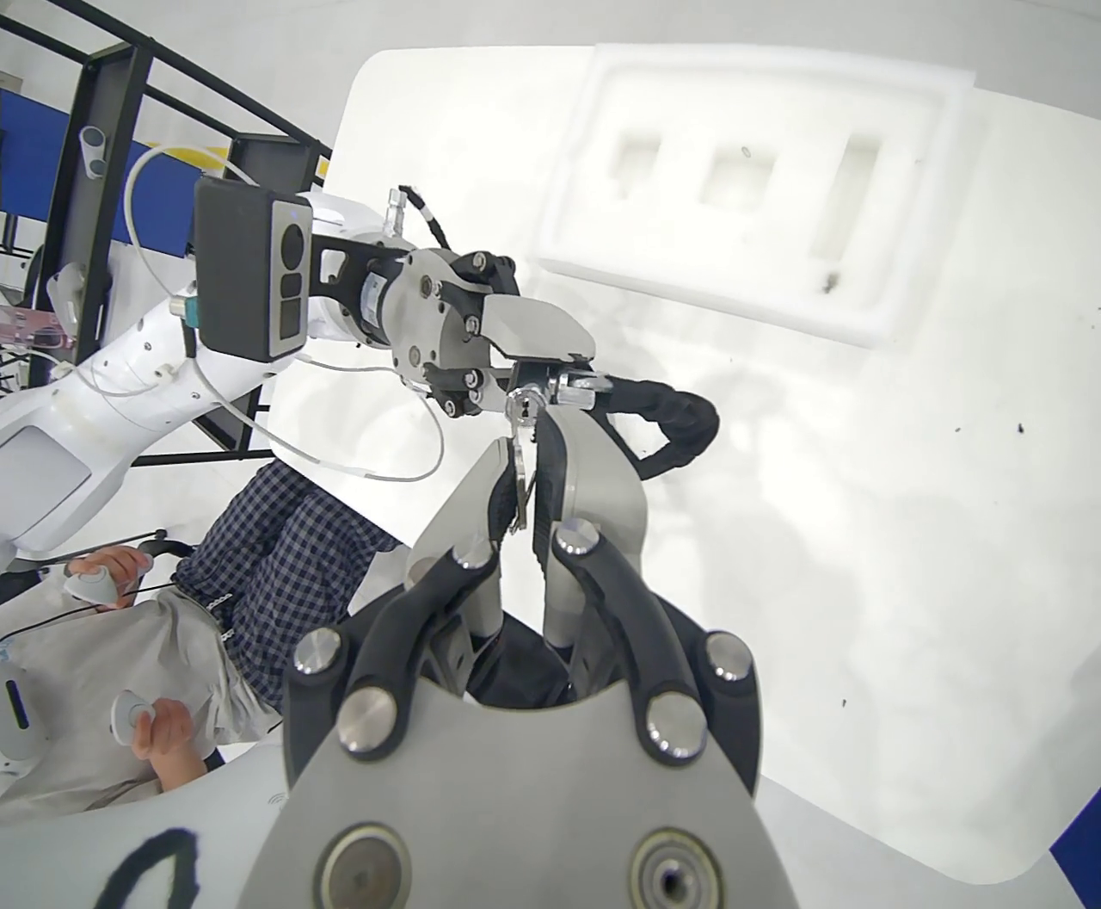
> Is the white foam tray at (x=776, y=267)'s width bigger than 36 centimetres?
No.
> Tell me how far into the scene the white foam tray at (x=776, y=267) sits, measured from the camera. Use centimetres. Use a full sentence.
The white foam tray at (x=776, y=267) has a depth from the camera of 31.9 centimetres.
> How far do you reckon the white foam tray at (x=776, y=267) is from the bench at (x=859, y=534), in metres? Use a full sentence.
Going straight from the white foam tray at (x=776, y=267) to the bench at (x=859, y=534) covers 0.229 metres.
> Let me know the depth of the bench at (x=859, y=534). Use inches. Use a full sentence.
Along the camera's viewing axis, the bench at (x=859, y=534) is 12.8 inches out.
